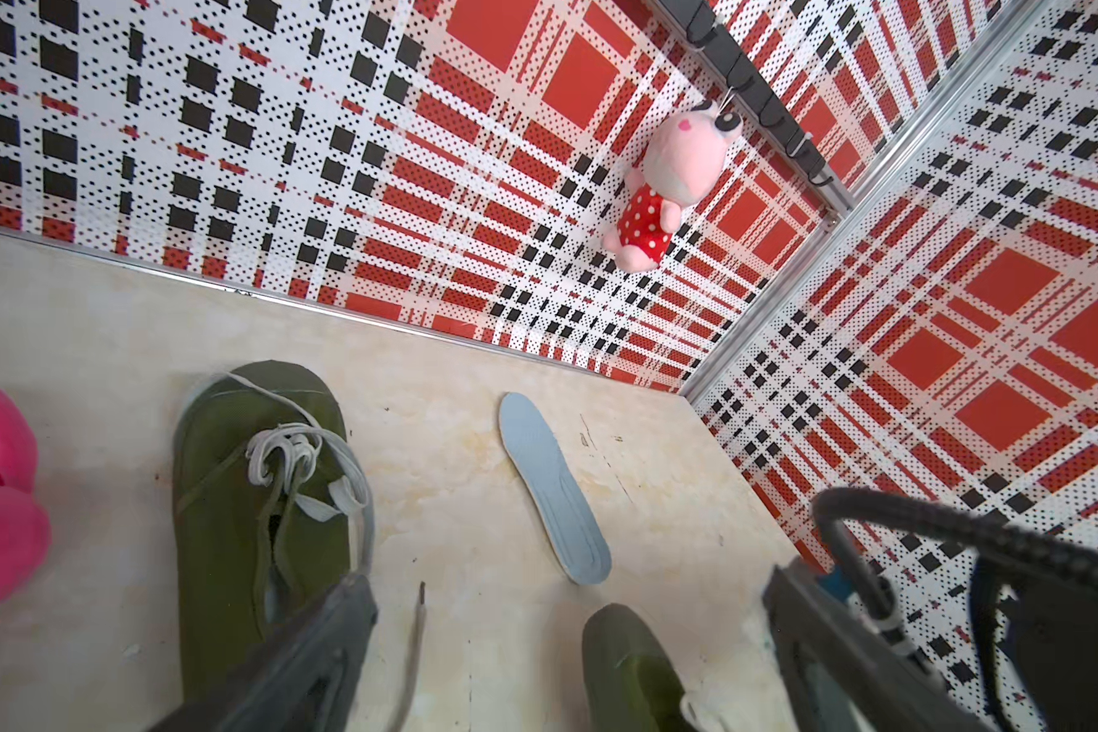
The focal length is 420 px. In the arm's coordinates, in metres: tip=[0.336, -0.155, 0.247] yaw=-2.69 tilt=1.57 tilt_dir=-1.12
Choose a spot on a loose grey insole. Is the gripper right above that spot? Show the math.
Loose grey insole: at (553, 486)
Going straight down, the gripper lands: below the picture
Error right in the picture ≈ 0.109 m
Error up in the picture ≈ 0.289 m
Picture right, in the arm's axes = (cos(yaw), sin(yaw)) = (cos(-2.69), sin(-2.69)) = (-0.900, -0.436)
Picture up, in the arm's axes = (-sin(yaw), cos(yaw)) = (0.436, -0.900)
Move = error right * picture right + error up * picture up = 0.109 * (-0.900, -0.436) + 0.289 * (0.436, -0.900) = (0.028, -0.308) m
Target = tip + move = (0.336, -0.155) + (0.028, -0.308) = (0.364, -0.463) m
Length of the move = sqrt(0.028^2 + (-0.308)^2) = 0.309 m
Lined up (within 0.02 m)? 0.309 >= 0.02, so no
